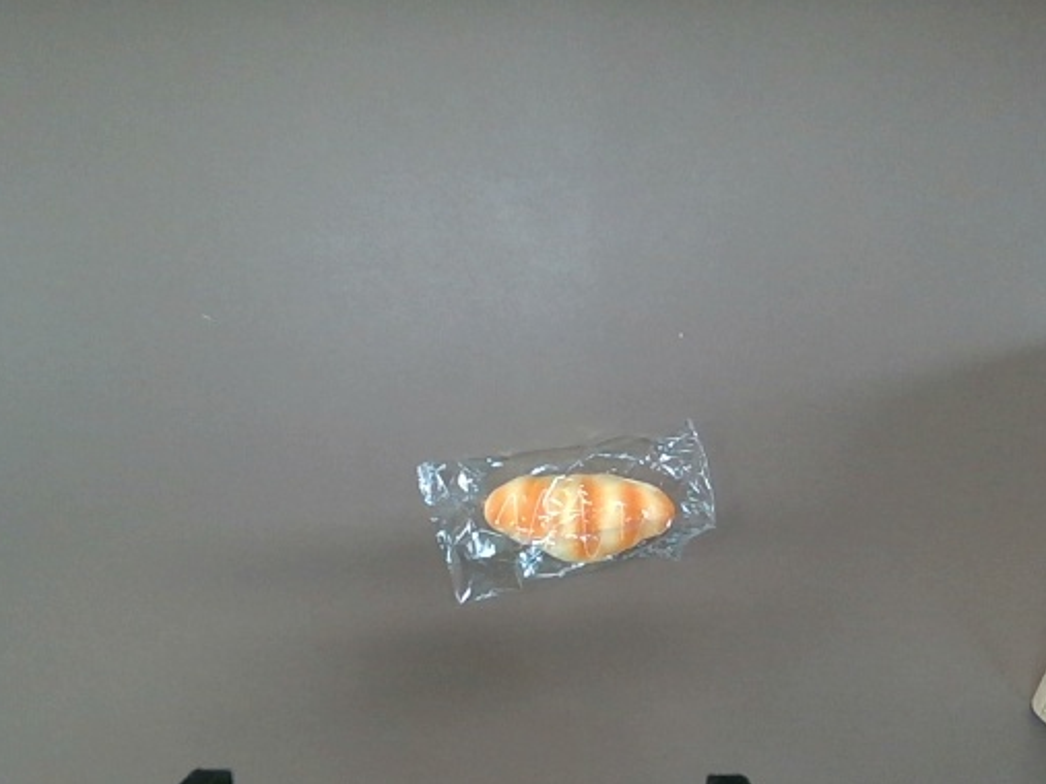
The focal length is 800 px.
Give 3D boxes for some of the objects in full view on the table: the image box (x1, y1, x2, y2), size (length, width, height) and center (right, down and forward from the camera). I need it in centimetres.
plastic wrapped bread: [419, 423, 714, 602], [19.8, 9.8, 3.3], [3.5, 8.2, 55.1] cm

